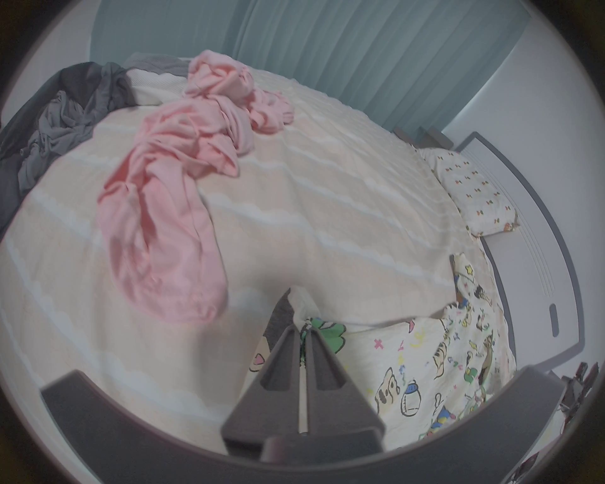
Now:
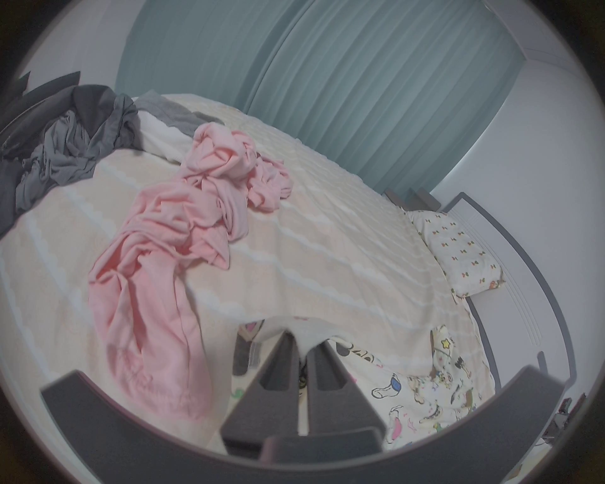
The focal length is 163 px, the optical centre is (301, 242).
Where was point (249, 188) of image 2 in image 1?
[250, 110]
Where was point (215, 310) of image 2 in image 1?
[228, 210]
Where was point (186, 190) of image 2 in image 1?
[188, 103]
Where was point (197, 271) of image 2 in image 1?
[207, 180]
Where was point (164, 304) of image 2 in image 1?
[173, 201]
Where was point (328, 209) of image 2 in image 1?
[334, 134]
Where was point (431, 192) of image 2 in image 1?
[443, 131]
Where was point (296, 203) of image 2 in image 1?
[300, 127]
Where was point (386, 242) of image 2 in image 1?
[398, 169]
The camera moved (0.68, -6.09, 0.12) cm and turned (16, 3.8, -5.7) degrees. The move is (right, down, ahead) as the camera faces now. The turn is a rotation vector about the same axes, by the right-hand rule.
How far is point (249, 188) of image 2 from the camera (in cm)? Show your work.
Same point in image 1: (250, 110)
Lens distortion: too large to triangulate
Estimated depth ≈ 24.4 cm
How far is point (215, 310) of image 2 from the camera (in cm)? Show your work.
Same point in image 1: (228, 210)
Lens distortion: too large to triangulate
Estimated depth ≈ 13.5 cm
